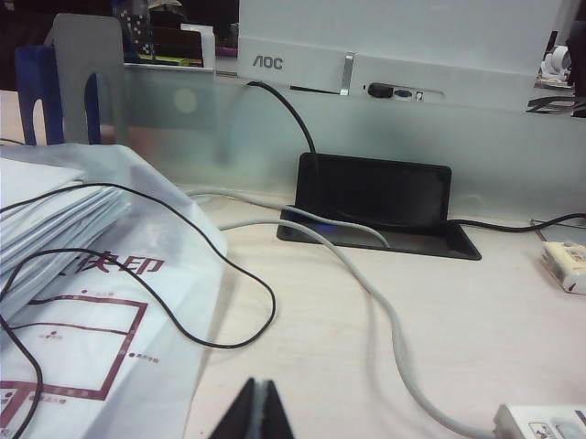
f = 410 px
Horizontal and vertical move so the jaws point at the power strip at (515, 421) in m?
0.143 m right and 0.158 m down to line up with the power strip at (515, 421).
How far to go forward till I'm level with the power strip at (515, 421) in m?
0.104 m forward.
